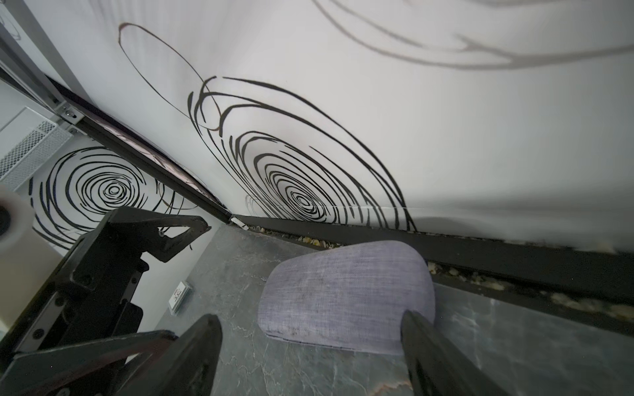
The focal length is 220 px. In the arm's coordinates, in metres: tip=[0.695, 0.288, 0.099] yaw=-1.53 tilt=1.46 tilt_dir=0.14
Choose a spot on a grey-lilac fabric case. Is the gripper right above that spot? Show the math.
Grey-lilac fabric case: at (337, 296)
Spot straight below the gripper: (399, 375)
Offset right in the image ≈ -0.010 m
Offset up in the image ≈ 0.033 m
Image right, in the arm's axes = (cos(yaw), sin(yaw)) = (cos(-1.53), sin(-1.53)) = (0.041, -0.999)
Image up, in the arm's axes = (-sin(yaw), cos(yaw)) = (0.999, 0.041)
Move = offset right × image right + offset up × image up = -0.010 × (0.041, -0.999) + 0.033 × (0.999, 0.041) = (0.033, 0.011) m
Target = tip + move = (0.695, 0.288) + (0.033, 0.011) = (0.728, 0.299) m
Length of the move = √(0.033² + 0.011²) = 0.035 m
Lined up (within 0.02 m)? 0.035 ≥ 0.02, so no
